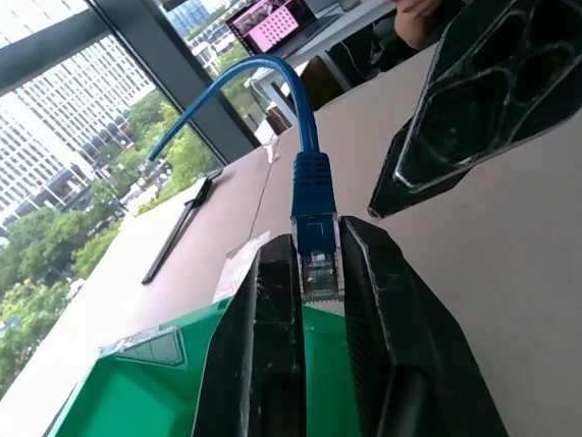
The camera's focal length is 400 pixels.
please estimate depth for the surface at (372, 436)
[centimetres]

6.6 centimetres

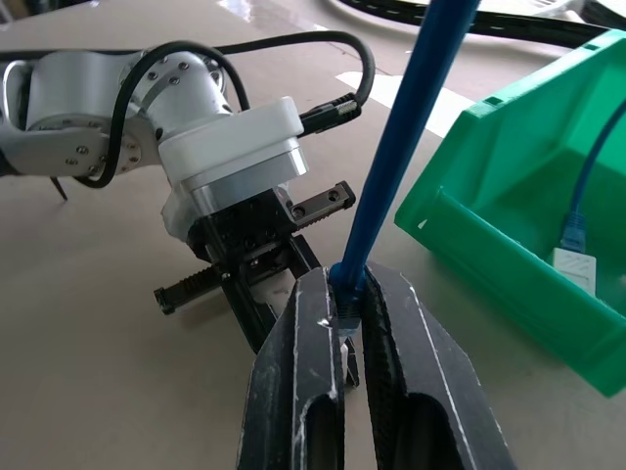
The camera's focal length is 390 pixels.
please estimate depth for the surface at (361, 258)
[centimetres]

8.2 centimetres

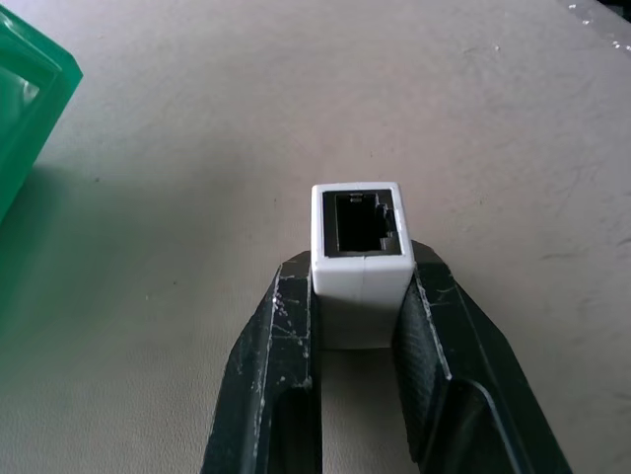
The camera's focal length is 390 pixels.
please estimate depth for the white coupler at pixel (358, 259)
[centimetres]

7.1 centimetres

